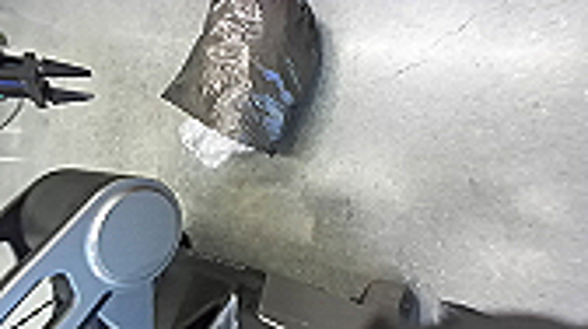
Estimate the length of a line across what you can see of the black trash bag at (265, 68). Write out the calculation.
Real size ≈ 23.1 cm
Edge pixels: (200, 35), (308, 91)
Apparent size = sqrt((308 - 200)^2 + (91 - 35)^2) = 122 px
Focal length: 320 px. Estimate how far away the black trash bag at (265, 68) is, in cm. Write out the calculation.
Distance = focal length * real size / apparent size = 320 * 23.1 / 122 = 60.6 cm
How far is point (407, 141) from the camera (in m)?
0.57
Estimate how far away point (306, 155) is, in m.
0.68
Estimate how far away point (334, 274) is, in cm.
62.4
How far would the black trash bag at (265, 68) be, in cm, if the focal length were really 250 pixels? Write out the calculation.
Distance = focal length * real size / apparent size = 250 * 23.1 / 122 = 47.3 cm
